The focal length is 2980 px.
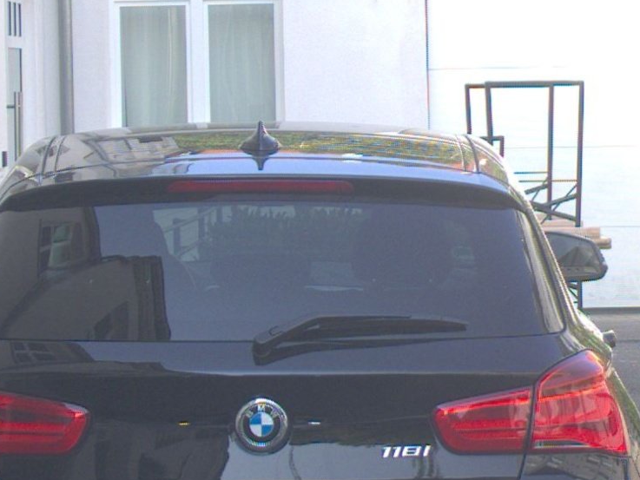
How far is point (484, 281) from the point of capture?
19.9 feet

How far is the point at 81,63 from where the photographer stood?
22072 millimetres

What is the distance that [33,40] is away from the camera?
19609 millimetres

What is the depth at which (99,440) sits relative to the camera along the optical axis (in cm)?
602

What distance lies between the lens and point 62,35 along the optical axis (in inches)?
853

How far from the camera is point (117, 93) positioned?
72.3 feet

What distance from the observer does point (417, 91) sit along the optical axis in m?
21.9

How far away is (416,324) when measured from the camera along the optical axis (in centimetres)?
602

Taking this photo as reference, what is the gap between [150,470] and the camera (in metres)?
5.98
